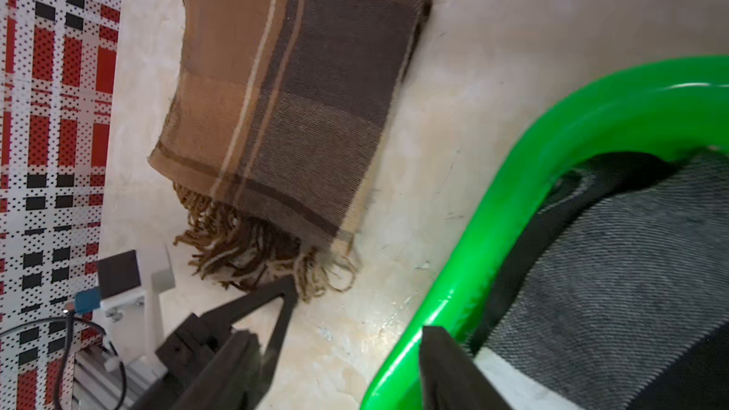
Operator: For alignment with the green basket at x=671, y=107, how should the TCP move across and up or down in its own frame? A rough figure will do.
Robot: right 5in / up 2in
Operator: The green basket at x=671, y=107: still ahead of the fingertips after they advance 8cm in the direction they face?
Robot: nope
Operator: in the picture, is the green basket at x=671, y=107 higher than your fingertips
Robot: yep
